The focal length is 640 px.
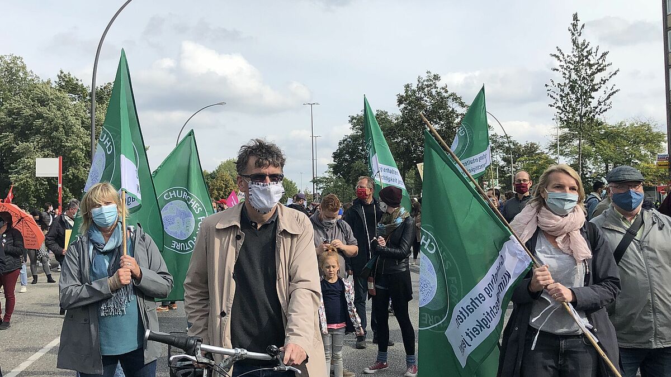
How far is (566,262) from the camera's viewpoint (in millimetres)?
3586

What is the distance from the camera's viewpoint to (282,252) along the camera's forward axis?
3.11 metres

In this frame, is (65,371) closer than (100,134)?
No

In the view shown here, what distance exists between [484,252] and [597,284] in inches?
29.3

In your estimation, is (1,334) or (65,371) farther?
(1,334)

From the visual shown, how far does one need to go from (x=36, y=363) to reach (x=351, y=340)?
11.9 ft

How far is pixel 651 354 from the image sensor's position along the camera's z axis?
4.19 meters

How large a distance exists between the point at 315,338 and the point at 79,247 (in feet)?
6.04

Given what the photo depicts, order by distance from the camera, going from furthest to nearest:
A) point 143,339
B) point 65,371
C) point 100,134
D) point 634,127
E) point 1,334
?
point 634,127, point 1,334, point 65,371, point 100,134, point 143,339

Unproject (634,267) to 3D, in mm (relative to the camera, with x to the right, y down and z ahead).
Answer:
(1917, 505, 4129)

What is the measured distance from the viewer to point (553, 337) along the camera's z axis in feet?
11.4

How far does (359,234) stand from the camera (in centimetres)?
814

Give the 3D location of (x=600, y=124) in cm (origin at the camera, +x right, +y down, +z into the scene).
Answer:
(1038, -249, 2523)

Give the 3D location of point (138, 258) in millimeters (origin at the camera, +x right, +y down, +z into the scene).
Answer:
(-1254, 446, 4113)

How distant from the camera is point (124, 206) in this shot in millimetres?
4059

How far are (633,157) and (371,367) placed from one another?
5572 centimetres

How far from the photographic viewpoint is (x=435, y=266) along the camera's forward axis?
452 centimetres

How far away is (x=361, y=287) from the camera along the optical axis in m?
8.45

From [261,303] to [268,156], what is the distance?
73 cm

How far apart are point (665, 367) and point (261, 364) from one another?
8.92 ft

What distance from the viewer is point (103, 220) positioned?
4121 mm

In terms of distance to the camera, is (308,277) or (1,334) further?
(1,334)

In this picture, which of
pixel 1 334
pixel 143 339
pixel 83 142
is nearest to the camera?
pixel 143 339
